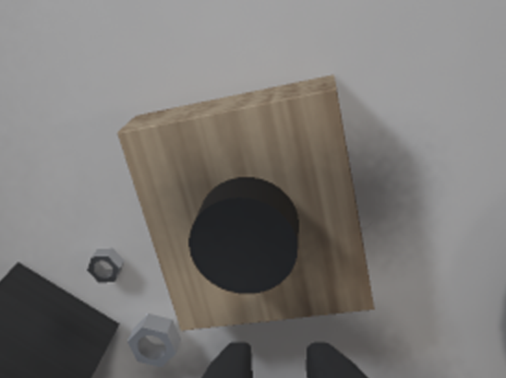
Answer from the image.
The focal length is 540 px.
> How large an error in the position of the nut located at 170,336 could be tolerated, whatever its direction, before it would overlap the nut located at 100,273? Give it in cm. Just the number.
2
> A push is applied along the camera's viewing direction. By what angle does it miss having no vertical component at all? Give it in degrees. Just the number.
66
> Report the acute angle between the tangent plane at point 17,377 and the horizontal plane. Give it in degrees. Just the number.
90
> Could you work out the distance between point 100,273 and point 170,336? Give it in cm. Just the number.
4
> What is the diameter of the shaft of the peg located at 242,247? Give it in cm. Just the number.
4
